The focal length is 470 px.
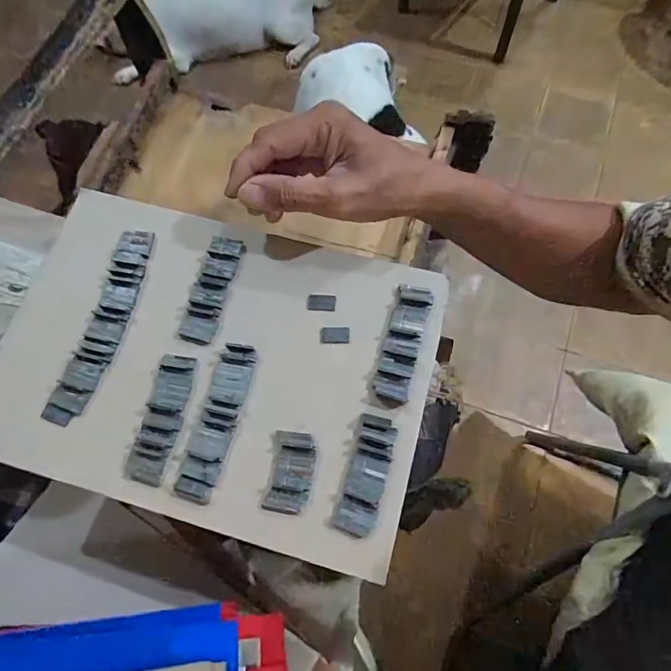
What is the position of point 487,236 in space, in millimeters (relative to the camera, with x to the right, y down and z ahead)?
(127, -83, 389)

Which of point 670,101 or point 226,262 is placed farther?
point 670,101

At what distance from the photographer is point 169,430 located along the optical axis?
0.30 meters

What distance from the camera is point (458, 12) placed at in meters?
1.47

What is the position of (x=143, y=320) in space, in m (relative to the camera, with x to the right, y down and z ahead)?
(-0.137, -0.010, 0.332)

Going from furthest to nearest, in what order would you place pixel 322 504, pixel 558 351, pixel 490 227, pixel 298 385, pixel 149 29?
1. pixel 558 351
2. pixel 149 29
3. pixel 490 227
4. pixel 298 385
5. pixel 322 504

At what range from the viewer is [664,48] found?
1.24m

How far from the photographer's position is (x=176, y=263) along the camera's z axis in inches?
13.65

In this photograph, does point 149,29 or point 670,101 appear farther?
point 670,101

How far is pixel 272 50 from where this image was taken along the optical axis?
137.9 centimetres

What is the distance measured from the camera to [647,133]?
1.28 meters

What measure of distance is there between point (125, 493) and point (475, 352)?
0.93m

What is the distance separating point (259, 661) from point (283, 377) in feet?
0.66

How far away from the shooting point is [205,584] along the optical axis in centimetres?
37.4

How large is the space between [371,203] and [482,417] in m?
0.82

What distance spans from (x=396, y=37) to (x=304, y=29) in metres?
0.39

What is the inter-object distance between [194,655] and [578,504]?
86.9 centimetres

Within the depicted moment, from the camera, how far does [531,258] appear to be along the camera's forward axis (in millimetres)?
407

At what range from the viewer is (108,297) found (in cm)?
33.3

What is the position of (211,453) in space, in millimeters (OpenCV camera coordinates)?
(-79, 75, 297)

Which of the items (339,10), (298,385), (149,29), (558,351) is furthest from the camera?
(339,10)

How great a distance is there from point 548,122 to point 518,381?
2.440 ft

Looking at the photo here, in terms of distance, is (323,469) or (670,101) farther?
(670,101)
